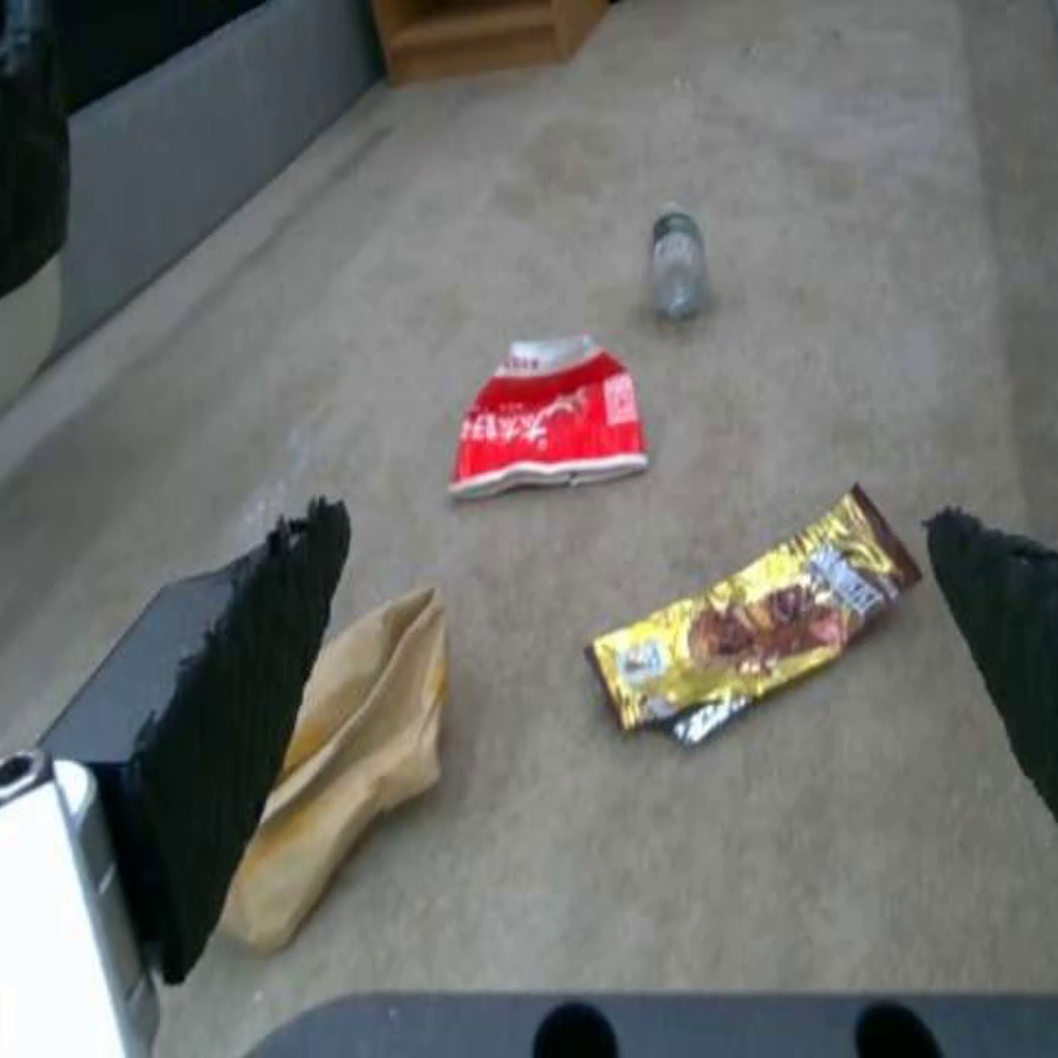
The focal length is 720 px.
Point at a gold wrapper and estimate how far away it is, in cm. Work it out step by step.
Pixel: (753, 607)
Edge pixels: (614, 709), (900, 541)
Span in pixels = √((900 - 614)² + (709 - 541)²) = 332 px
Physical span ≈ 19.7 cm
Distance from the camera = focal length × physical span / span in pixels = 720 × 19.7 / 332 = 42.7 cm
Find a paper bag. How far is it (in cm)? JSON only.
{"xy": [365, 738], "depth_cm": 40.9}
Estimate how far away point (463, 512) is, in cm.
60.2
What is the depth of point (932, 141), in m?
0.862
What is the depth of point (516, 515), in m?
0.586
